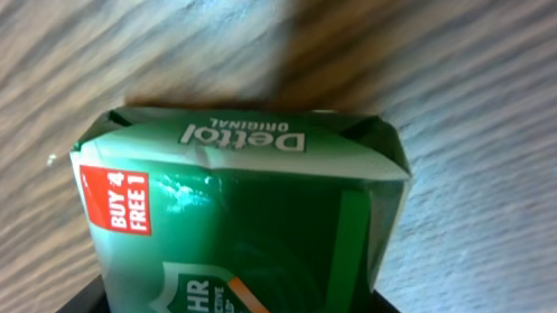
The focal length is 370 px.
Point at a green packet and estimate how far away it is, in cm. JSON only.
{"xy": [242, 201], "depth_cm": 5.7}
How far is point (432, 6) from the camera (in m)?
0.062
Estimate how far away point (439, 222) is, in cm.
8.5
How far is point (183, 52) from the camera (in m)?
0.073
